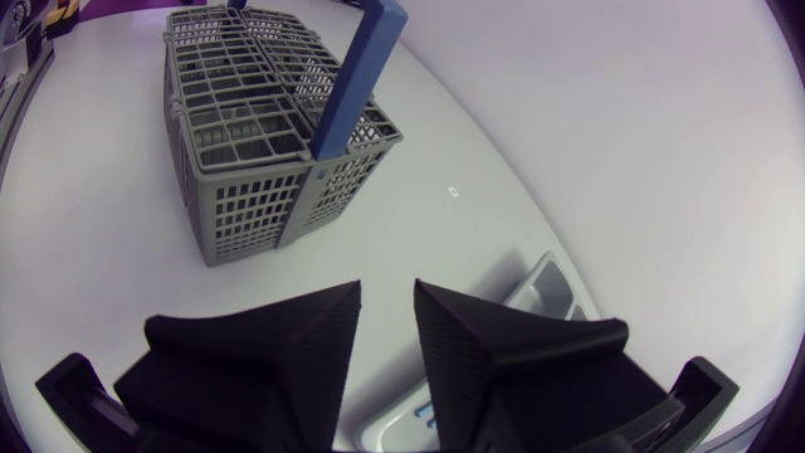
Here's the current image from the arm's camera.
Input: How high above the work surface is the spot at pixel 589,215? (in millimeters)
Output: ~87 millimeters.
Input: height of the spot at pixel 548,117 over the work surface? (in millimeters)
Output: ~143 millimeters.
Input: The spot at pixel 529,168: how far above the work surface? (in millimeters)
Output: ~33 millimeters.
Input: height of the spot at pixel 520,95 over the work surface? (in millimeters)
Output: ~128 millimeters.
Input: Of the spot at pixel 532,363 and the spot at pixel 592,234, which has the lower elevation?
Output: The spot at pixel 592,234.
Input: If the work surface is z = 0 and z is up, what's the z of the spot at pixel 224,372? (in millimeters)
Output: ~172 millimeters.
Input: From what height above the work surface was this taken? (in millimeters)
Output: ~229 millimeters.
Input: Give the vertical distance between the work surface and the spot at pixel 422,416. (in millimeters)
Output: ~0 millimeters.
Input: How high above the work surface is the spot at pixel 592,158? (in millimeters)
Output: ~165 millimeters.
